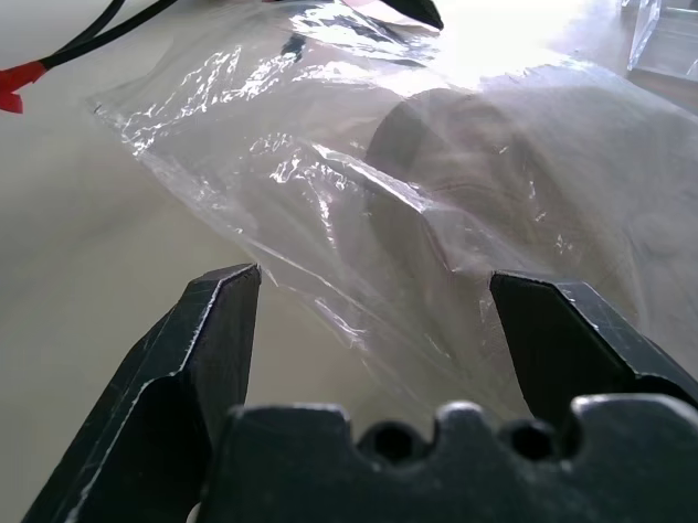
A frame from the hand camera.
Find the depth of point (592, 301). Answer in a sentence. It's about 7 cm away.
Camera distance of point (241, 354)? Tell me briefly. Depth: 8 cm.
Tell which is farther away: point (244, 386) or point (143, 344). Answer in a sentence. Point (244, 386) is deeper.
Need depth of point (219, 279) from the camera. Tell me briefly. 8 cm from the camera.
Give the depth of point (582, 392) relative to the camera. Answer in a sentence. I'd say 7 cm.
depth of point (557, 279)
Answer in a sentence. The depth is 8 cm.
